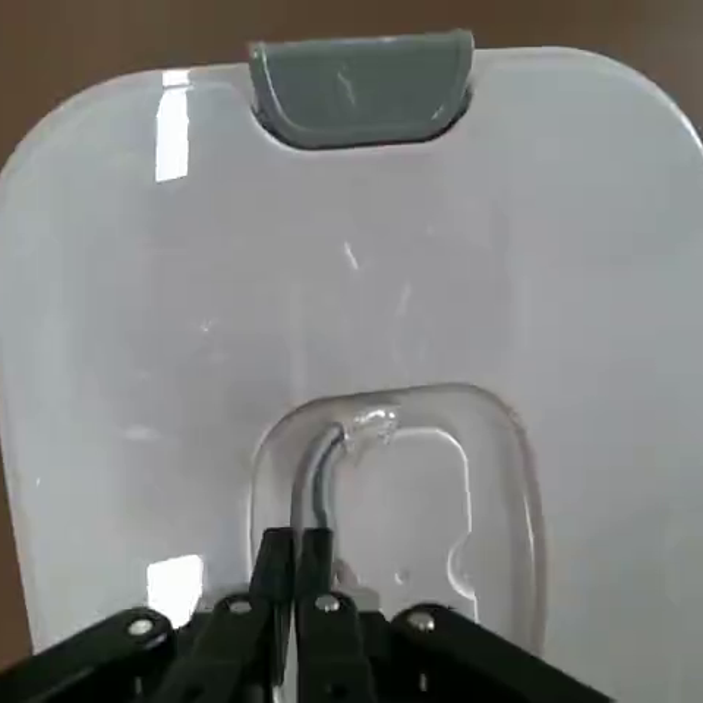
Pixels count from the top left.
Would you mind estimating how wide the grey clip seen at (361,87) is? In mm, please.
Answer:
Approximately 30 mm.
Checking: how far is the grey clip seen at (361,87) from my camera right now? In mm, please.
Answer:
Approximately 164 mm.
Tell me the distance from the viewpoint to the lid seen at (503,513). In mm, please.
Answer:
Approximately 191 mm.
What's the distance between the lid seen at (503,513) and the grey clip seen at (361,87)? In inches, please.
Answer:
Approximately 5.6 in.
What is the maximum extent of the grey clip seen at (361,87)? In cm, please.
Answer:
Approximately 6.3 cm.
